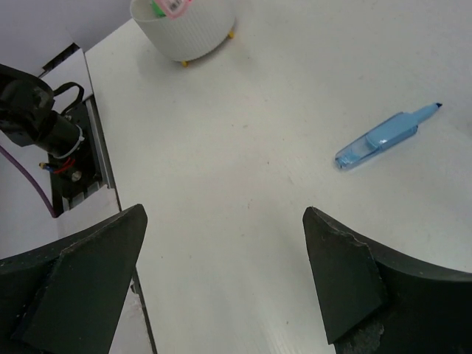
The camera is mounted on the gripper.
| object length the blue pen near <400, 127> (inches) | 5 |
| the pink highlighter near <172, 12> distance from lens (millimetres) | 383 |
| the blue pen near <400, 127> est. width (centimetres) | 3 |
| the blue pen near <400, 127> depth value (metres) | 0.28 |
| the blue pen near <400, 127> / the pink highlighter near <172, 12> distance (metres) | 0.32 |
